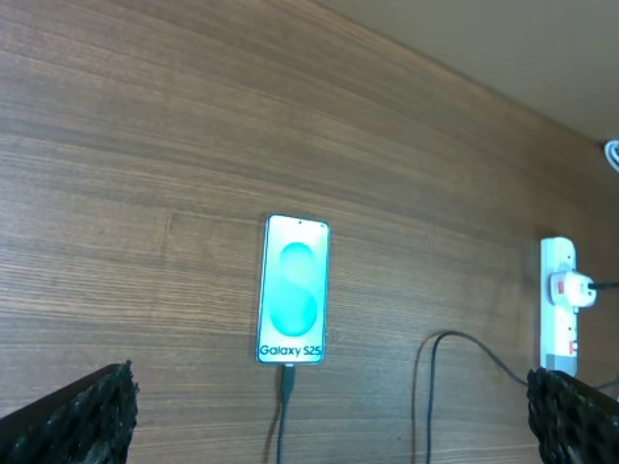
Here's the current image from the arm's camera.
Project the fingertip-to-phone vector onto the approach axis: how long is it, in mm?
305 mm
